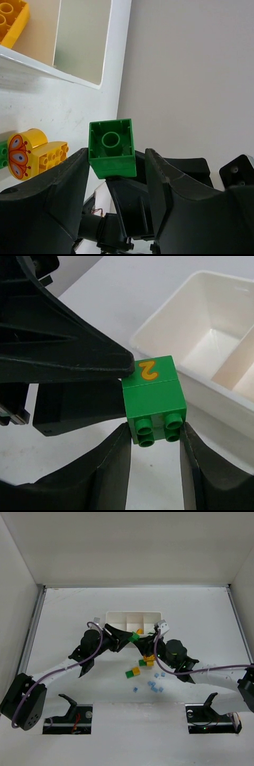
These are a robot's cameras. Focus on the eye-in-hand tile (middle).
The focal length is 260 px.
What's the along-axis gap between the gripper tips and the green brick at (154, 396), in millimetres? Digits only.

7

